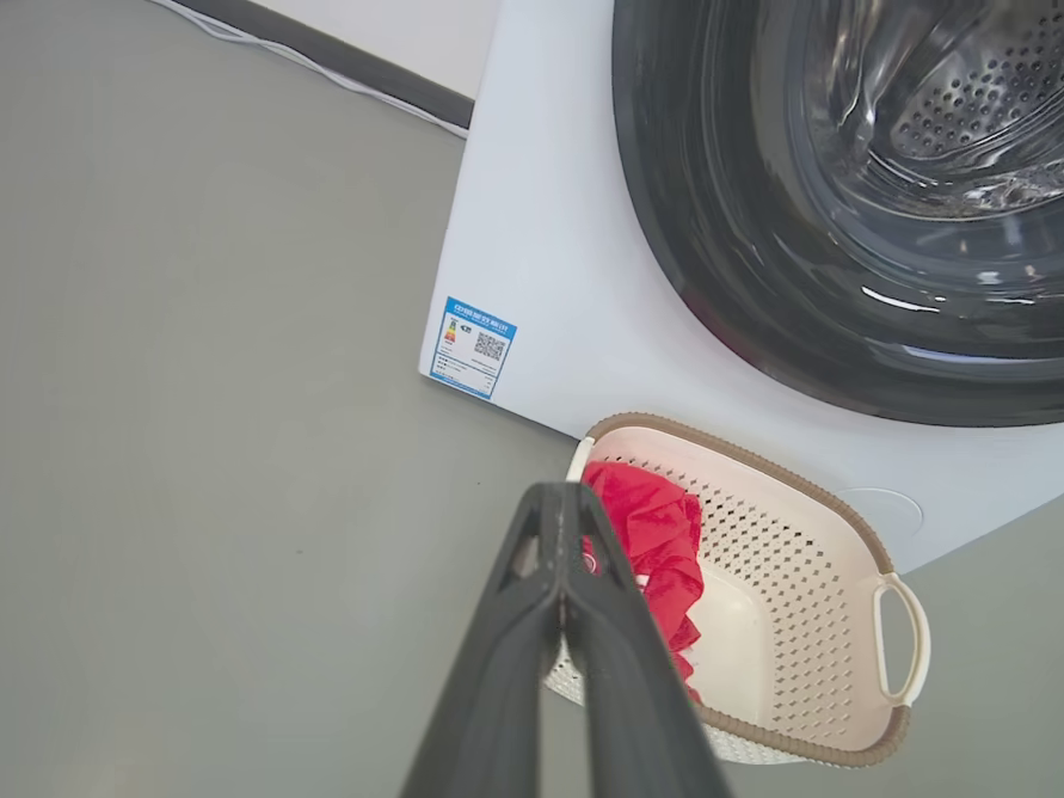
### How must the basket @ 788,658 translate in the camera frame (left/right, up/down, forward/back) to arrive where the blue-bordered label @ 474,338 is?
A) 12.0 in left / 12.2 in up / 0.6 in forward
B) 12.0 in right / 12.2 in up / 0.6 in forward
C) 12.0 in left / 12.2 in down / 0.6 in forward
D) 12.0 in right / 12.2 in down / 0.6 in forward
A)

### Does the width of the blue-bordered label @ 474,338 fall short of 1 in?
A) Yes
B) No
B)

